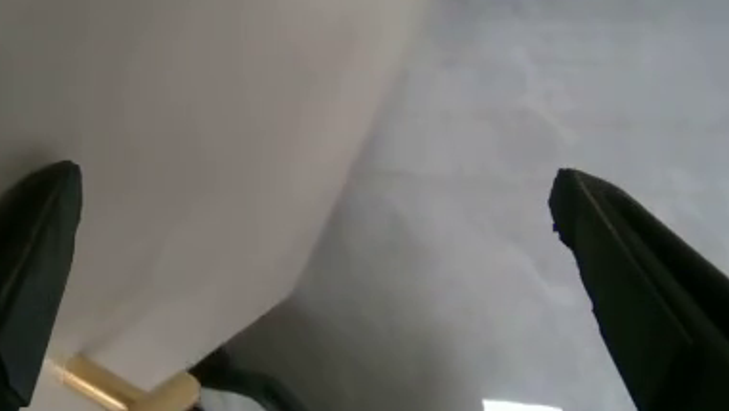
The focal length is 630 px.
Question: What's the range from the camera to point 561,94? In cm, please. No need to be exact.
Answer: 70 cm

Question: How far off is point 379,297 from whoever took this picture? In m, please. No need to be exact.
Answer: 0.73 m

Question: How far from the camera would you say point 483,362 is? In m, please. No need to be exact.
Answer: 0.74 m

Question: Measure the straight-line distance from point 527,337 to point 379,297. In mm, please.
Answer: 168 mm

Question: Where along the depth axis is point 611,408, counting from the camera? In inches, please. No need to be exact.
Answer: 29 in

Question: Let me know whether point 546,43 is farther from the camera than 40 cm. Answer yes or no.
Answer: Yes

